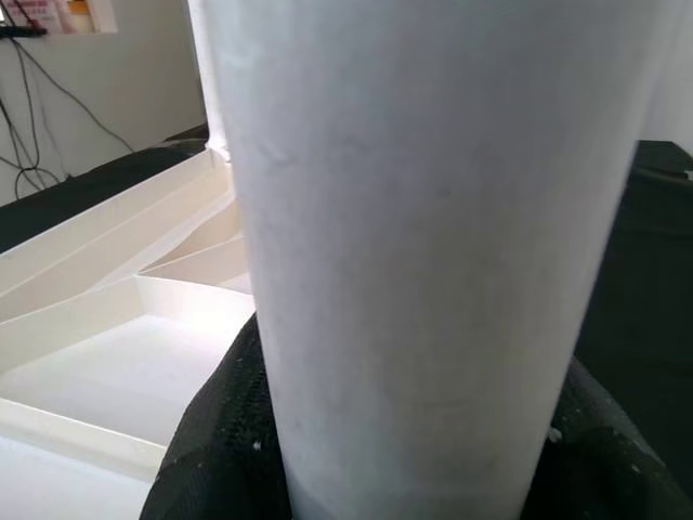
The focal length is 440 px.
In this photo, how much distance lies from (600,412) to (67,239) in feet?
1.200

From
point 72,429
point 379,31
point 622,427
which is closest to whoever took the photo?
point 379,31

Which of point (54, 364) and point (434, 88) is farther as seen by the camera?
point (54, 364)

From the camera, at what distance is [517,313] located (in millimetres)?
52

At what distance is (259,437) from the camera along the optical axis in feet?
0.198

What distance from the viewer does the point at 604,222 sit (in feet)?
0.171

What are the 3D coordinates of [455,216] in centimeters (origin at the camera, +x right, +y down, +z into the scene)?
(1.2, -0.4, 4.6)

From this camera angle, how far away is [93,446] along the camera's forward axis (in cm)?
19.3

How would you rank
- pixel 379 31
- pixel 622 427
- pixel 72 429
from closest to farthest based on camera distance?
pixel 379 31 → pixel 622 427 → pixel 72 429

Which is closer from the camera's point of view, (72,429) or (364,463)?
(364,463)

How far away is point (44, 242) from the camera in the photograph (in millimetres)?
320

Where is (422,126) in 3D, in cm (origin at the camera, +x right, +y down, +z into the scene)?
(0.7, -1.3, 4.3)

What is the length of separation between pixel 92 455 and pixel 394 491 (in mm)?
186

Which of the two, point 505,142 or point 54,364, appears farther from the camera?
point 54,364

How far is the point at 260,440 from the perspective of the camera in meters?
0.060

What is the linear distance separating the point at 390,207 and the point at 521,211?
14mm

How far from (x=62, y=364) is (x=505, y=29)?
0.282 m

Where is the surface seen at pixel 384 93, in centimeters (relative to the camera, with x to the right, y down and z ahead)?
(0.4, -1.6, 4.2)

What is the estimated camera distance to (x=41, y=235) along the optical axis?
0.323 m

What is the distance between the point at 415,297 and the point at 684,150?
2.358ft

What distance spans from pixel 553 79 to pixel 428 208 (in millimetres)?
17

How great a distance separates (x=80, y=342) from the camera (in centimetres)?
26.0

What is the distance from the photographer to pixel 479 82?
0.041 m
